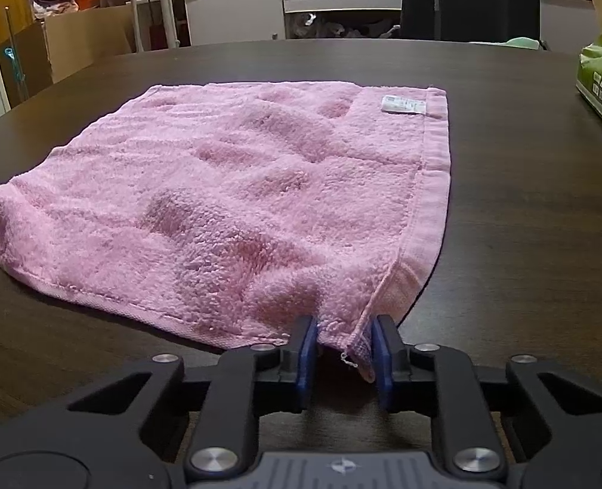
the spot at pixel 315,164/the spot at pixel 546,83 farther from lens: the spot at pixel 546,83
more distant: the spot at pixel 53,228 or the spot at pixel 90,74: the spot at pixel 90,74
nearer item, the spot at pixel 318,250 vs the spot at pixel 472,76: the spot at pixel 318,250
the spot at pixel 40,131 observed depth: 44 centimeters
